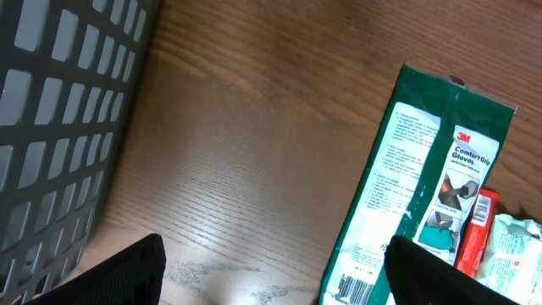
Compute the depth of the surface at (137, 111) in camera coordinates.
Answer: Maybe 11.3 inches.
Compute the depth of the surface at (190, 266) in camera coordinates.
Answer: Maybe 12.1 inches.
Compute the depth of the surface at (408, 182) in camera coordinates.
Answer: Maybe 11.5 inches.
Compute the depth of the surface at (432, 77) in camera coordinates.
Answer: Maybe 11.6 inches.
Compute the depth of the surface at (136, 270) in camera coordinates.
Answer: Maybe 3.1 inches.
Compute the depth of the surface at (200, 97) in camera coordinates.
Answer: Maybe 11.4 inches.
